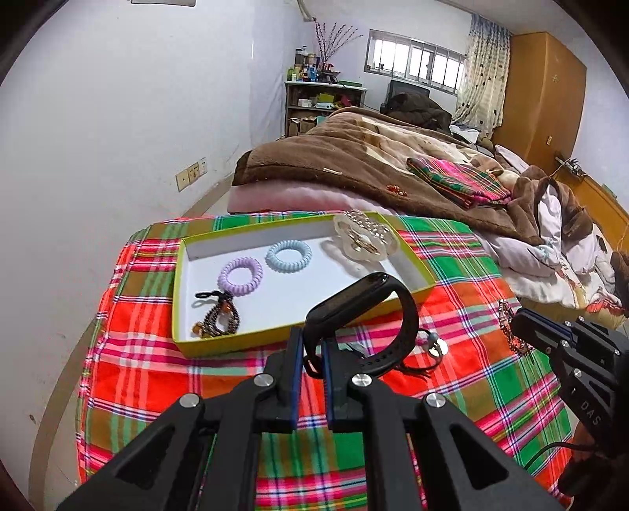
So how much further back is point (294, 133) than point (243, 184), then in millimeters? No need to be exact. Leave out the unit. 1584
Farther one, point (336, 113) or point (205, 181)? point (336, 113)
Which is further into the scene, point (336, 288) or point (383, 90)? point (383, 90)
Depth to point (464, 361), please. Answer in millimeters. No need to be exact. Leave out the unit. 213
